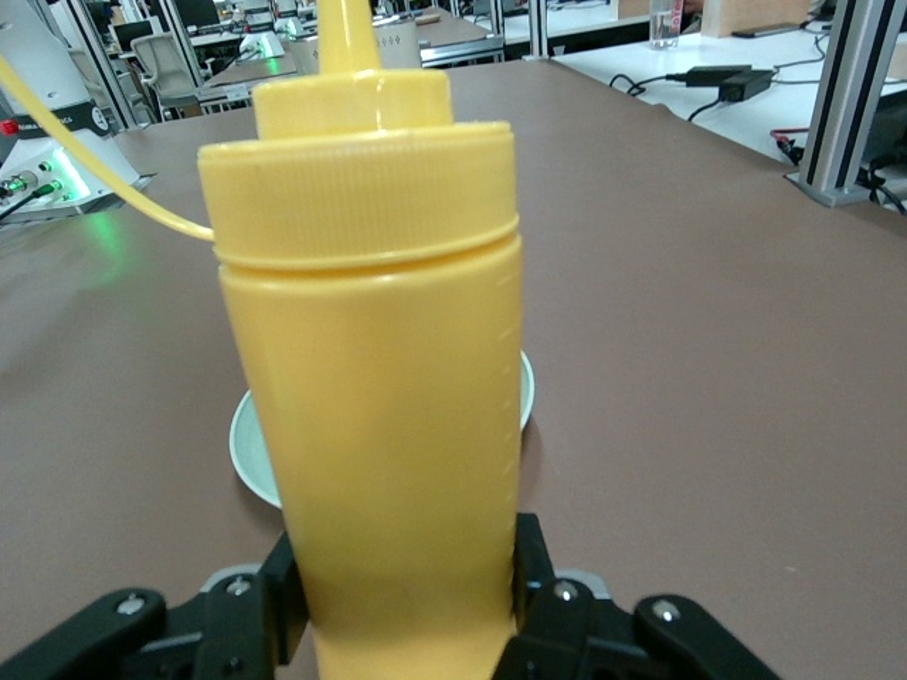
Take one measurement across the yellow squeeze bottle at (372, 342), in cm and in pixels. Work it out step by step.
Physical size ≈ 4.8 cm
Opposite edges: (240, 353), (519, 330)
Size in pixels = √((519 - 240)² + (353 - 330)²) = 280 px
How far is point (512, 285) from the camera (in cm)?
9.3
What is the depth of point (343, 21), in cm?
8.8
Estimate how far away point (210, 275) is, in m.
0.617
